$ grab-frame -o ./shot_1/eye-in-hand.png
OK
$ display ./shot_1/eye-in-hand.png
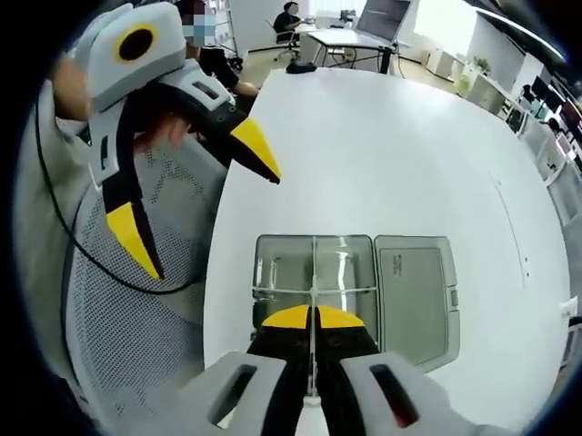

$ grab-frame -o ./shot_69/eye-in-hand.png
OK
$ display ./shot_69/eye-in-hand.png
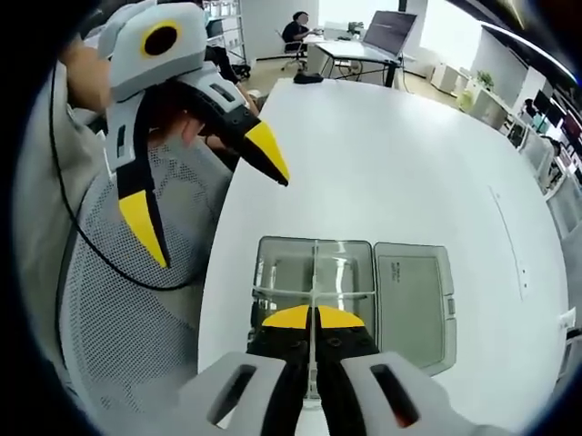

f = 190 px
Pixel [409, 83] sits 258 centimetres from the camera.
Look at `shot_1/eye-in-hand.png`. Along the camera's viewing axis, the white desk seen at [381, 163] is 29 centimetres out.
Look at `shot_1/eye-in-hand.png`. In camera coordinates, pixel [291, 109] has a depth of 37 centimetres.
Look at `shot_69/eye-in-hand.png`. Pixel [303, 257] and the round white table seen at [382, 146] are 27 centimetres apart.
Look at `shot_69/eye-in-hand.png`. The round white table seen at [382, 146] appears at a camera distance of 34 centimetres.
